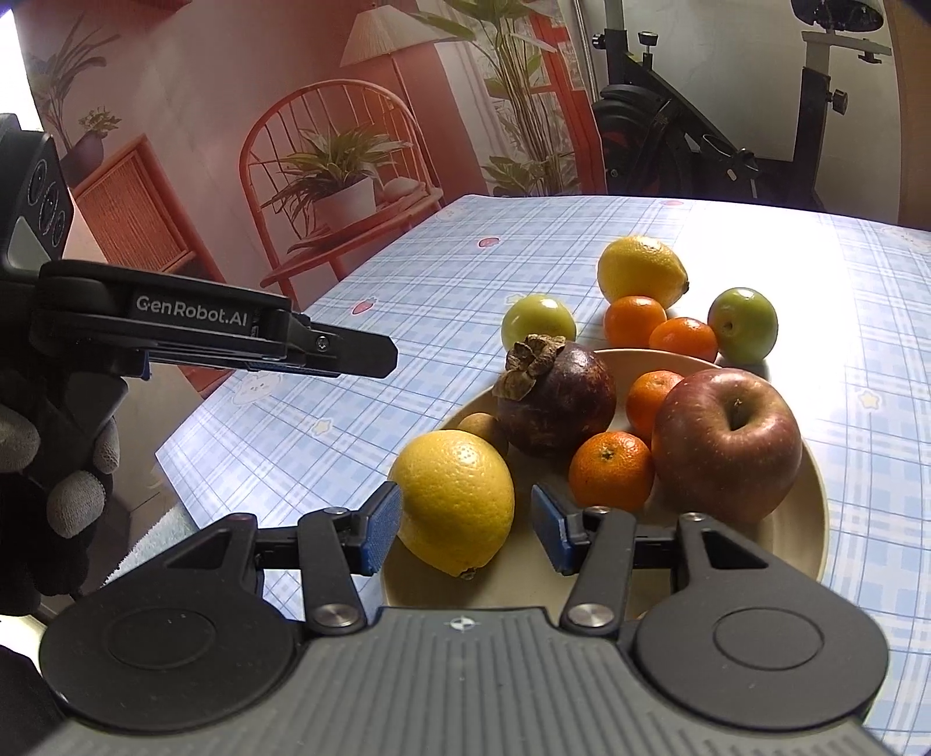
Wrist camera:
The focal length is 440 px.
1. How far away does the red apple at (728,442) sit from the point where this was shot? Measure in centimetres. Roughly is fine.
13
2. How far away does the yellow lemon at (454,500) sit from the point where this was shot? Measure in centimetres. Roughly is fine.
16
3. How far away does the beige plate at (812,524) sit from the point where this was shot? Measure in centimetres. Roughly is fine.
12
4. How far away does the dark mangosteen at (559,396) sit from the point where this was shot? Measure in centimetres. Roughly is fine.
18
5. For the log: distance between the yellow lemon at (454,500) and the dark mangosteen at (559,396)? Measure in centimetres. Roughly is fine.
6
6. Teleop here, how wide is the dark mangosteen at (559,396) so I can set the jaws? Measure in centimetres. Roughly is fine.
5
